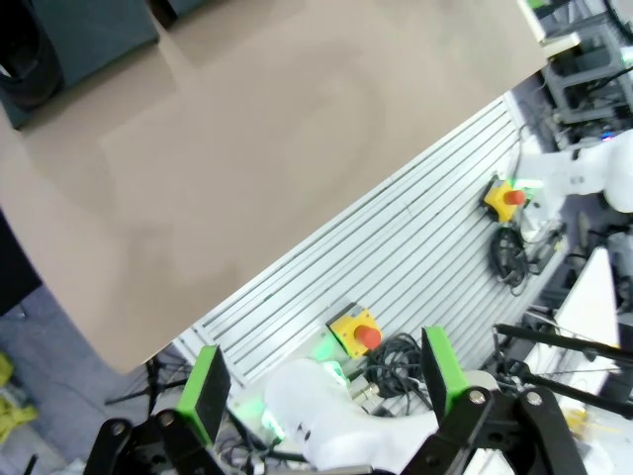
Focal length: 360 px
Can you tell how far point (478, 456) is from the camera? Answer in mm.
Roughly 754 millimeters from the viewpoint.
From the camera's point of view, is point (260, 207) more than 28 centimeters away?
yes
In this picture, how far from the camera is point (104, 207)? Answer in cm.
The camera is 40.2 centimeters from point (104, 207).
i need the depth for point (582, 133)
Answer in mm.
It's 2172 millimeters away.
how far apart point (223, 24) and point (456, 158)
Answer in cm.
59.9 centimeters
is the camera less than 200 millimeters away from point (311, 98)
no
